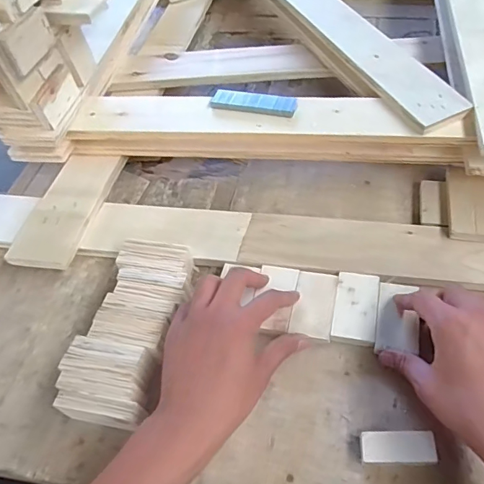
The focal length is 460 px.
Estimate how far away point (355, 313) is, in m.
0.46
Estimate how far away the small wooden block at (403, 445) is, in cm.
37.6
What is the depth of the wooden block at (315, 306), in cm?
47.0
